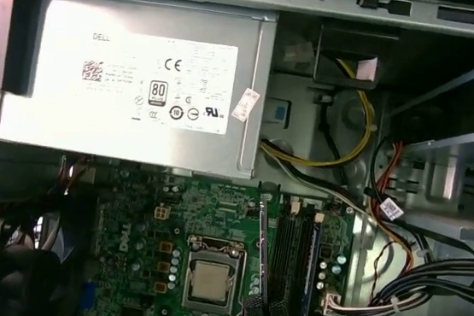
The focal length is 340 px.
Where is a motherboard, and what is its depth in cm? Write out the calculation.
Pixel: (172, 269)
Edge pixels: (91, 256), (343, 287)
Apparent size = √((343 - 91)² + (287 - 256)²) = 254 px
Physical size ≈ 22.8 cm
Distance from the camera = focal length × physical size / apparent size = 340 × 22.8 / 254 = 30.5 cm
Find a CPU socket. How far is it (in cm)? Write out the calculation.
Pixel: (216, 259)
Edge pixels: (209, 312), (218, 239)
Apparent size = √((218 - 209)² + (312 - 239)²) = 74 px
Physical size ≈ 6.5 cm
Distance from the camera = focal length × physical size / apparent size = 340 × 6.5 / 74 = 29.9 cm
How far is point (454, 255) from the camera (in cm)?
31.2
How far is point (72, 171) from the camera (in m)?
0.269
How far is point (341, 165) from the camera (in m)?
0.304
